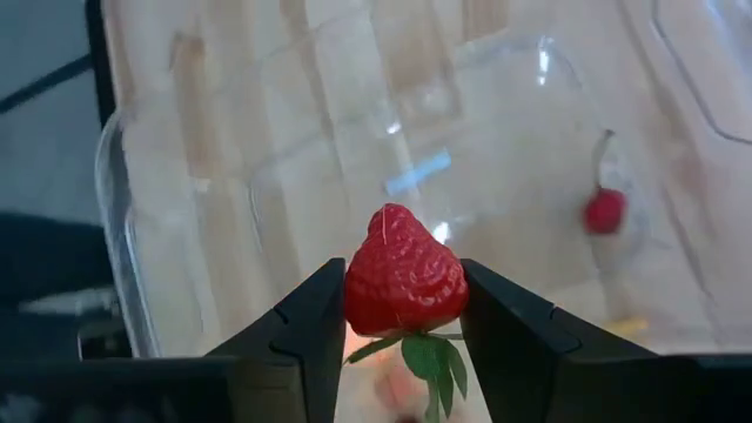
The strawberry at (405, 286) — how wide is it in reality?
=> 0.028 m
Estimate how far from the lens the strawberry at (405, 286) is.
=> 0.088 m
